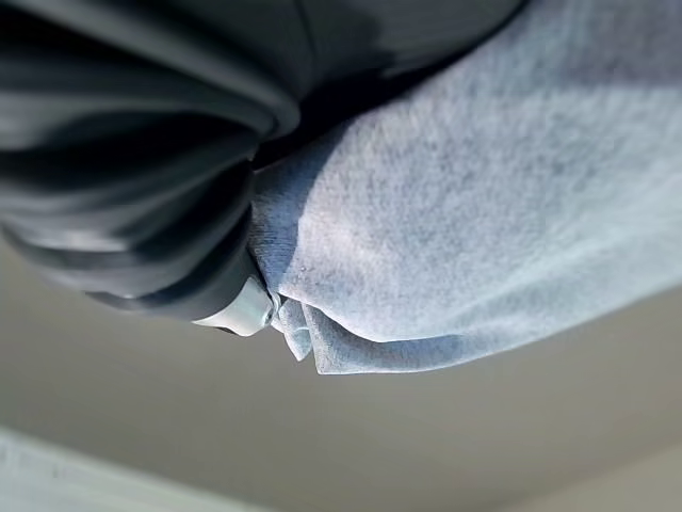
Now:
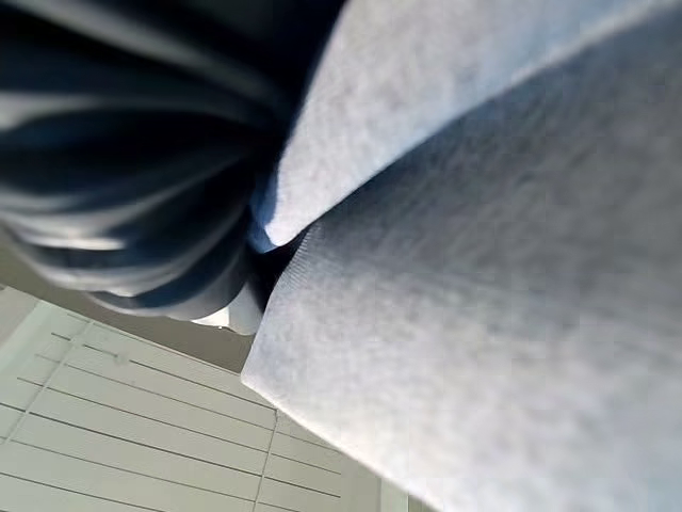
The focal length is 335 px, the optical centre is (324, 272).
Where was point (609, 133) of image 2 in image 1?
out of view
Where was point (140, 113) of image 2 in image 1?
on the gripper
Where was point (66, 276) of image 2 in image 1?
on the gripper
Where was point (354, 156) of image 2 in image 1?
moved
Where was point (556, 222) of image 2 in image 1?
out of view
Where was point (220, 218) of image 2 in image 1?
on the gripper
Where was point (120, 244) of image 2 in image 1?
on the gripper
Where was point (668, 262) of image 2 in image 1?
out of view
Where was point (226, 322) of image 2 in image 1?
on the gripper
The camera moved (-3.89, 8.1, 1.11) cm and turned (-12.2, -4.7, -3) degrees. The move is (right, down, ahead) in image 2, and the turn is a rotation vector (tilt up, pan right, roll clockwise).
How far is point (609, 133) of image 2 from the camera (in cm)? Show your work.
Match in image 1: out of view, so can't triangulate
Estimated depth ~ 5.2 cm
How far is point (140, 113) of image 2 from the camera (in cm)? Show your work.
Match in image 1: it moves with the camera, so can't triangulate
Estimated depth ~ 5.0 cm
